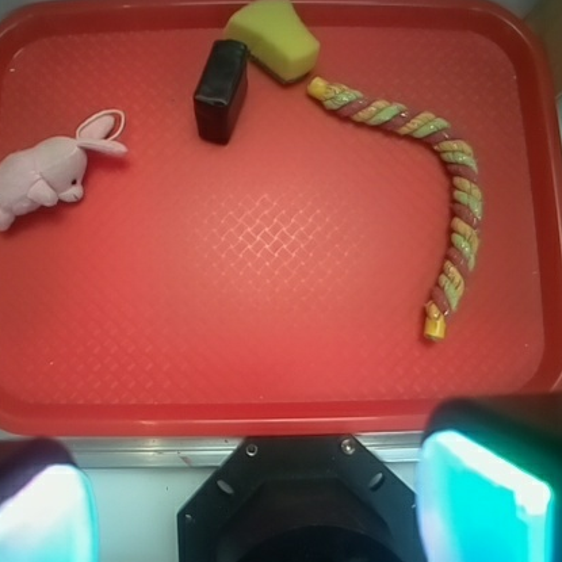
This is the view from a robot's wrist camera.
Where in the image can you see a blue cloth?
Not in view.
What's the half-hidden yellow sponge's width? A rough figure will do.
Around 4 cm.
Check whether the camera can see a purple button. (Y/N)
N.
